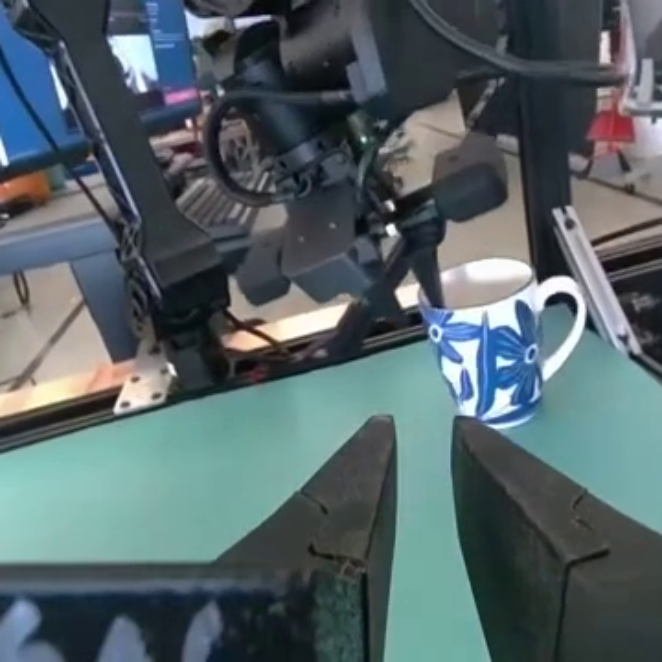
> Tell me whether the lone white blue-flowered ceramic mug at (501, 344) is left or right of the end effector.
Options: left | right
right
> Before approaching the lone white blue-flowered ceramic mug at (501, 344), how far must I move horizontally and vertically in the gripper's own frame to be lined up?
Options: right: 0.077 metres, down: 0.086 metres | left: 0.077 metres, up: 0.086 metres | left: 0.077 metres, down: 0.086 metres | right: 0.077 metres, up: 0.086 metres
right: 0.077 metres, down: 0.086 metres
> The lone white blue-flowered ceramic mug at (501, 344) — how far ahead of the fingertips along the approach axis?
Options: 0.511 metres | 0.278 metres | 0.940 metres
0.278 metres
